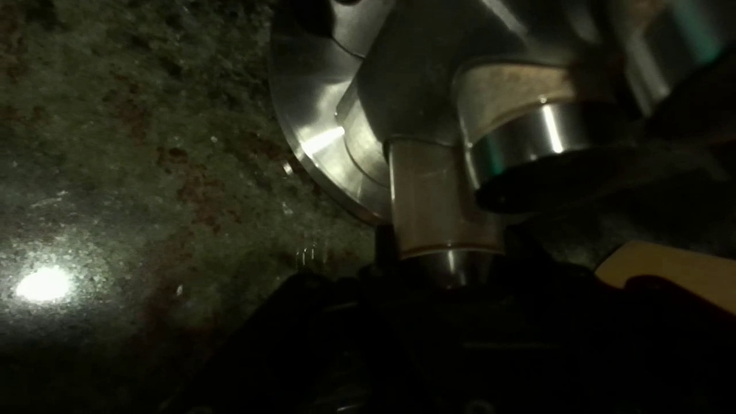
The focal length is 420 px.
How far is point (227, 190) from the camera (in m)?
0.22
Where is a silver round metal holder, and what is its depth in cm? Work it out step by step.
Location: (313, 68)
Edge pixels: (304, 29), (349, 210)
Size in pixels = sqrt((349 - 304)**2 + (210 - 29)**2) = 187 px
True size ~ 9.9 cm
Distance from the camera = focal length * true size / size in pixels = 420 * 9.9 / 187 = 22.2 cm
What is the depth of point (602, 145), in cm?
10.3
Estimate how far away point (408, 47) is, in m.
0.14
